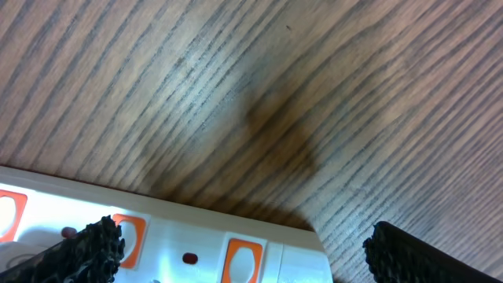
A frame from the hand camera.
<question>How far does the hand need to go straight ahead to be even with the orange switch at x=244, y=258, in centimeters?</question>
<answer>0.8 centimeters</answer>
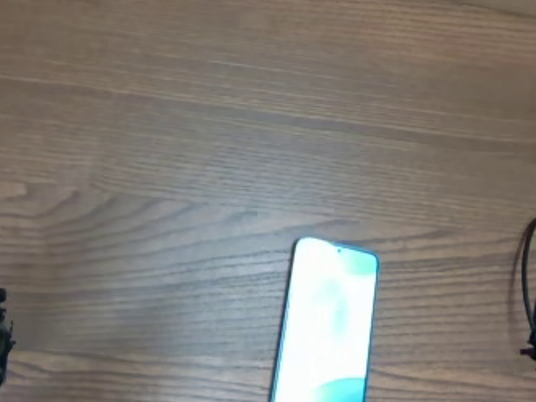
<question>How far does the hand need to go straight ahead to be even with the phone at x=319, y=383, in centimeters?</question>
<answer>21.1 centimeters</answer>
